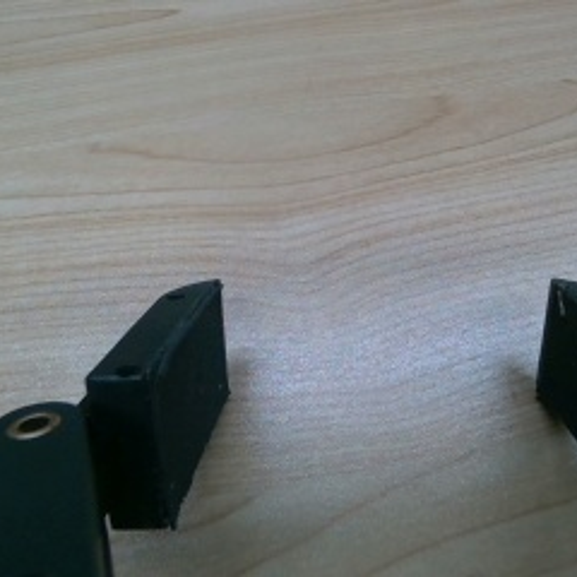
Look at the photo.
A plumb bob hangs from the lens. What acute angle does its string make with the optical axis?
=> About 29°
